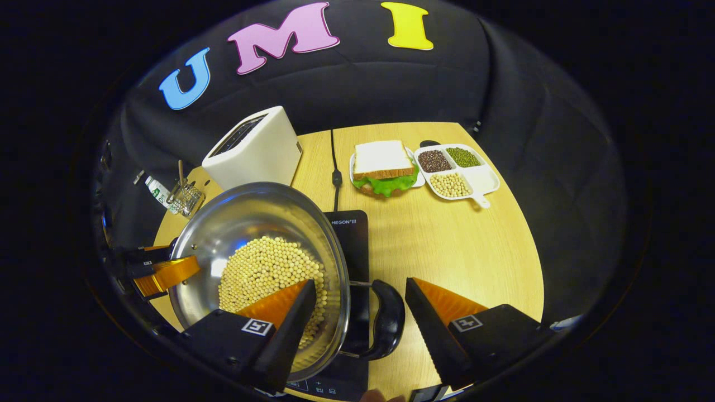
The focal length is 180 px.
The camera sees pixel (243,239) at a depth of 8.7 inches.
Pixel (393,76) and pixel (431,181) are 19.0 inches apart.
Pixel (287,96) sits 19.8 inches from the camera.
Looking through the camera, pixel (437,296) is about 4.1 inches away.
The camera depth at pixel (505,185) is 11.3 inches.
